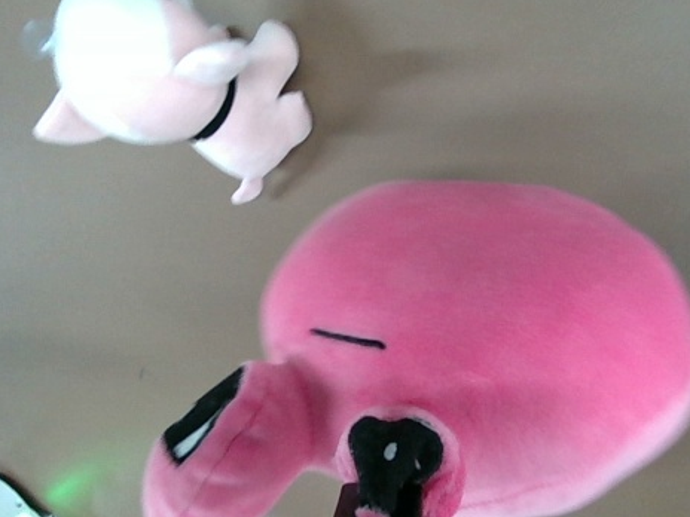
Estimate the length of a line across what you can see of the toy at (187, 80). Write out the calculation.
Actual span ≈ 18.7 cm
Edges: (52, 36), (310, 121)
Apparent span = √((310 − 52)² + (121 − 36)²) = 272 px
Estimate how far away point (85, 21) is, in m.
0.342
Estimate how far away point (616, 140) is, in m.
0.411
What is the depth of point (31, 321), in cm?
75.2
